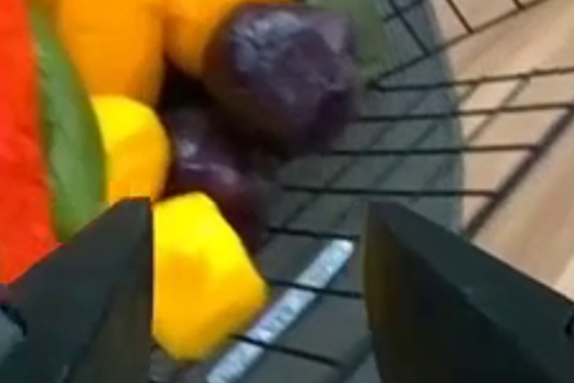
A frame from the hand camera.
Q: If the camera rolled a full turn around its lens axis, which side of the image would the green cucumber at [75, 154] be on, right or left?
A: left
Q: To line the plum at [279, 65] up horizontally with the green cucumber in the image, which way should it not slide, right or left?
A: right
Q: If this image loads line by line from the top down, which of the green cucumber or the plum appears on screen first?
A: the plum
